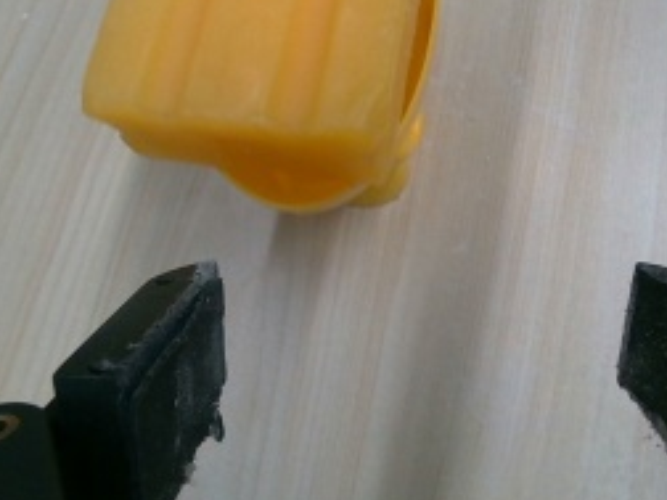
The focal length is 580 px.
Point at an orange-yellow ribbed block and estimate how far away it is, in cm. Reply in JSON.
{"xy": [258, 64], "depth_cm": 12.5}
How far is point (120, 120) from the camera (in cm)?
12.9
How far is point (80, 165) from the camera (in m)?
0.225
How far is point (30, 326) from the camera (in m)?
0.210
